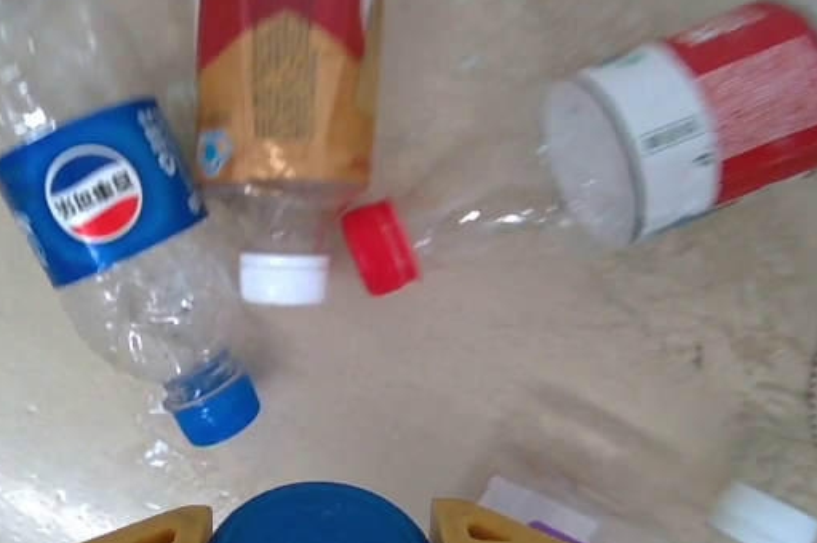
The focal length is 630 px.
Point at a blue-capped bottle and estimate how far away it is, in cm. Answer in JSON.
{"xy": [42, 71], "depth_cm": 17.7}
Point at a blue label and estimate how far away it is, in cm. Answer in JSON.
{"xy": [99, 190], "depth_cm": 17.9}
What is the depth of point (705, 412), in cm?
26.6
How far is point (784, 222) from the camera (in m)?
0.261
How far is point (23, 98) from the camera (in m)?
0.176
